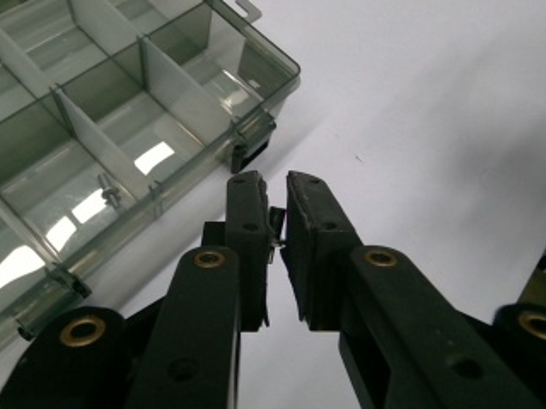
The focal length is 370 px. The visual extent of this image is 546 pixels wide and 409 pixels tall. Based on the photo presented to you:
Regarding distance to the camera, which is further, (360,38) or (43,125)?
(360,38)

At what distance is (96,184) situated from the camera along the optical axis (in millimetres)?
182

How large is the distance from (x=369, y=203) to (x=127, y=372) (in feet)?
0.591

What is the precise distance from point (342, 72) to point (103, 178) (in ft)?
0.551

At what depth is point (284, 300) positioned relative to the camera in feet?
0.607

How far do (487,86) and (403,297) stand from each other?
278 millimetres

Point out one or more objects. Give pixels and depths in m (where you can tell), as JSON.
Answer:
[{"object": "tiny metal screw", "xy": [277, 232]}, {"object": "box", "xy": [57, 128], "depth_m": 0.171}]

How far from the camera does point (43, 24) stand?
0.205 m

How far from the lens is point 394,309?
6.0cm

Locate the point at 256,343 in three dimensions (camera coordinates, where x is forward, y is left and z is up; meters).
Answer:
(0.174, 0.008, -0.066)

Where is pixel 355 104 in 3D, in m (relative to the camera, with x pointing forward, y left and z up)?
(0.245, -0.053, 0.065)

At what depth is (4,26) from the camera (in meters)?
0.191

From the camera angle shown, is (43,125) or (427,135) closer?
(43,125)

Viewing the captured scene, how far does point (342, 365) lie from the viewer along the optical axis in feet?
0.593

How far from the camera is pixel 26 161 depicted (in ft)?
0.557

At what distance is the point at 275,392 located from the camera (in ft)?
0.554

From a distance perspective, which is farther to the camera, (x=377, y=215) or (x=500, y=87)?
(x=500, y=87)

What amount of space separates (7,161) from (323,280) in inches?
6.20
